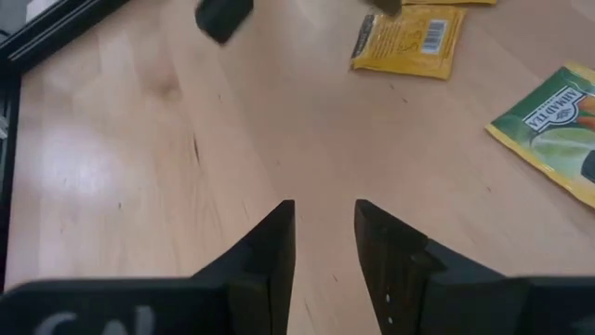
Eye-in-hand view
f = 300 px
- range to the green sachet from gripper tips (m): 0.159
